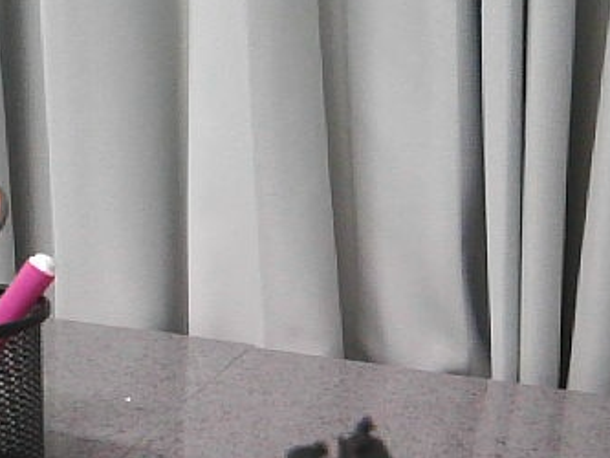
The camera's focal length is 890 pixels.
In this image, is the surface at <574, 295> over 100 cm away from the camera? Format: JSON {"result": false}
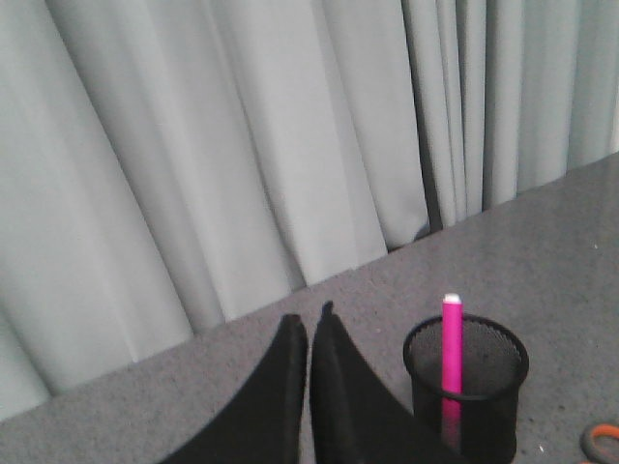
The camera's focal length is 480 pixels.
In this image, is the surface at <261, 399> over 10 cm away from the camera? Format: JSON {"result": false}
